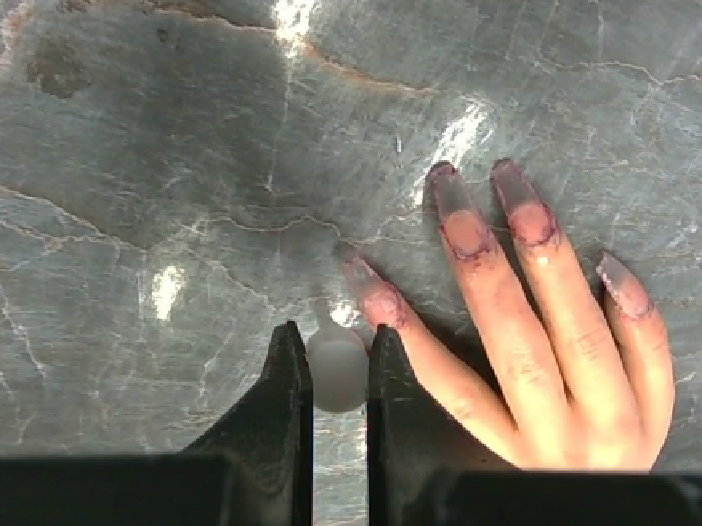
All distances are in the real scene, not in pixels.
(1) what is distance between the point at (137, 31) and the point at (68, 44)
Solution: 1.2 centimetres
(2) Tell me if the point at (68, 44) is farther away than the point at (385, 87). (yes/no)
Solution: no
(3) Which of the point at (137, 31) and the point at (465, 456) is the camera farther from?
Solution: the point at (137, 31)
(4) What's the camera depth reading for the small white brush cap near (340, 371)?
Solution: 13.5 centimetres
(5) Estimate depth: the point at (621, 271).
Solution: 19.3 centimetres
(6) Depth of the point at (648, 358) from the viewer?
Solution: 20.3 centimetres
